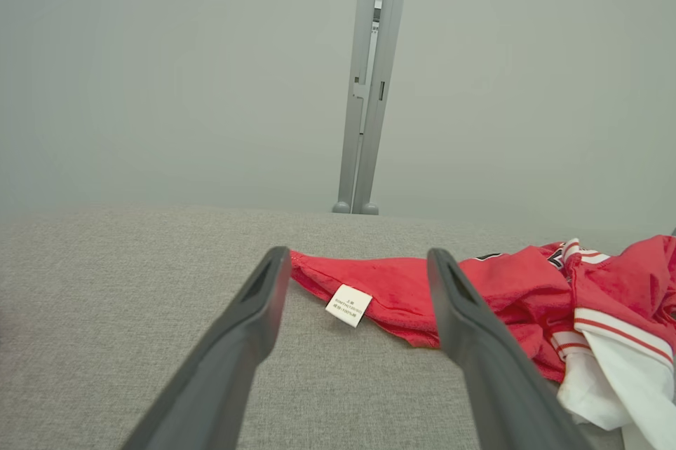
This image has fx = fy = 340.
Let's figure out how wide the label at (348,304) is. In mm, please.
25 millimeters wide.
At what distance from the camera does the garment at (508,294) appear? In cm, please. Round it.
I'd estimate 24 centimeters.
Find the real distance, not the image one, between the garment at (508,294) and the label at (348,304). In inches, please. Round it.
I'd say 4 inches.
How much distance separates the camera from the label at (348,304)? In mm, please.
Roughly 250 millimeters from the viewpoint.
